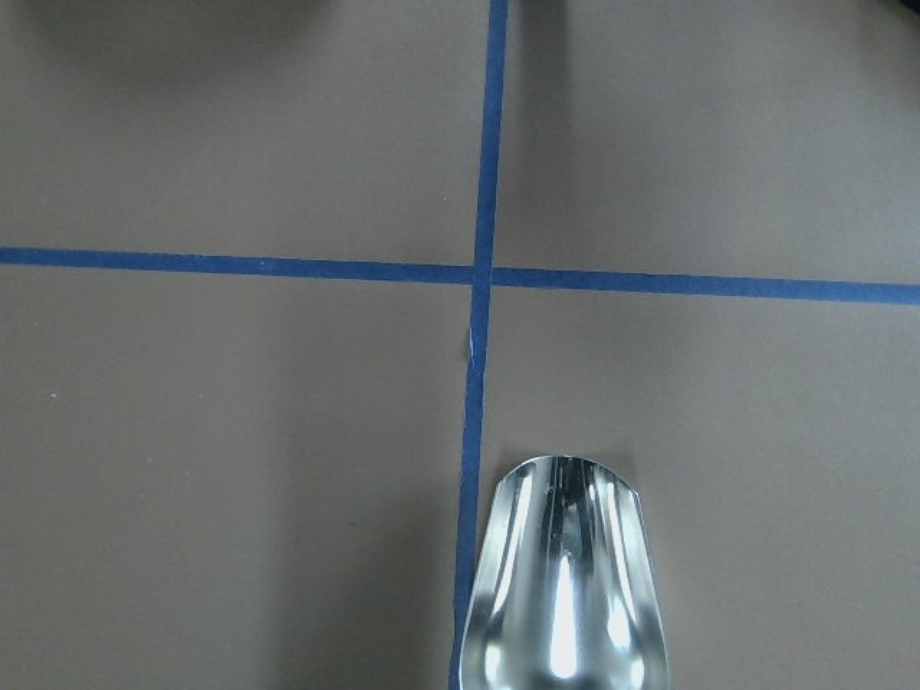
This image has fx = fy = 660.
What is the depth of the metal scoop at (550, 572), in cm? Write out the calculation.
True size ≈ 8.6 cm
Endpoints: (476, 572), (651, 572)
Apparent size = 651 − 476 = 175 px
Distance from the camera = focal length × true size ÷ apparent size = 660 × 8.6 ÷ 175 = 32.4 cm
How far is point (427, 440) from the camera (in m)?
0.36
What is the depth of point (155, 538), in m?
0.37
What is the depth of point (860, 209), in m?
0.34
